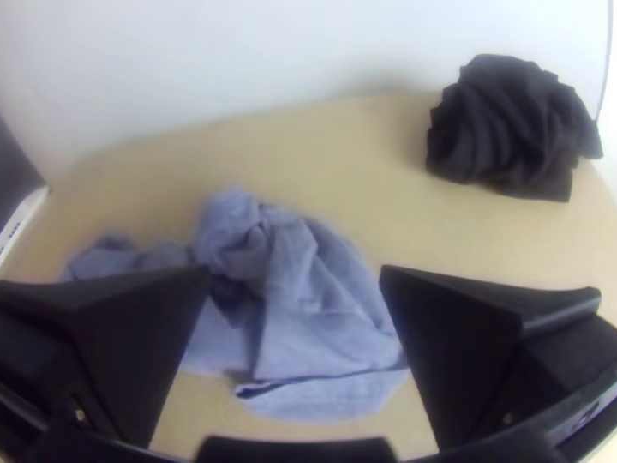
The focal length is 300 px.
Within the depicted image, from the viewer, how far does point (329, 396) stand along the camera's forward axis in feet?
0.568

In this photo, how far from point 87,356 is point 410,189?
1.007ft

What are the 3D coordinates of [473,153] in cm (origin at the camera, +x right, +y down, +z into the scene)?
(16.3, -7.1, 24.9)

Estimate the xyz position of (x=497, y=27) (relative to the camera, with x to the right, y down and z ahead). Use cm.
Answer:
(37.8, -37.8, 37.9)

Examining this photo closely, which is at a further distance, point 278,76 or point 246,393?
point 278,76

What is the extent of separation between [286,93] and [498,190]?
1.640 feet

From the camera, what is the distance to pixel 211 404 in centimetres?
20.7

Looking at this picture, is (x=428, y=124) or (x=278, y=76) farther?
(x=278, y=76)

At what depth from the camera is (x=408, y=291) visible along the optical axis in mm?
90

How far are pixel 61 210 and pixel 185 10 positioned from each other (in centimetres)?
55.7

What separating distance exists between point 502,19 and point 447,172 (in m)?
0.417

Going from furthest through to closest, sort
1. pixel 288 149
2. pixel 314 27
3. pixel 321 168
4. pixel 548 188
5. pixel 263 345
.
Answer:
pixel 314 27, pixel 288 149, pixel 321 168, pixel 548 188, pixel 263 345

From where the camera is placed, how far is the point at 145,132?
754mm

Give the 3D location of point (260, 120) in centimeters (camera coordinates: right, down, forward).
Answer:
(-8.5, -19.8, 49.7)

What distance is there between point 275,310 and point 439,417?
0.121 m

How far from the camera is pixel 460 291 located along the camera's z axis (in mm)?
64

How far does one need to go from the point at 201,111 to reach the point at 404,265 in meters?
0.646

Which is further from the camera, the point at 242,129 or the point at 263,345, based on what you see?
the point at 242,129

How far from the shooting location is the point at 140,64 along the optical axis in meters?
0.572

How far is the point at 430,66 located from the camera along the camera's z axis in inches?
19.27

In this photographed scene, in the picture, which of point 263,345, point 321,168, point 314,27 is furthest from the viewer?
point 314,27

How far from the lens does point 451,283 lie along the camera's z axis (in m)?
0.071

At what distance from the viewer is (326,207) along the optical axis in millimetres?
317
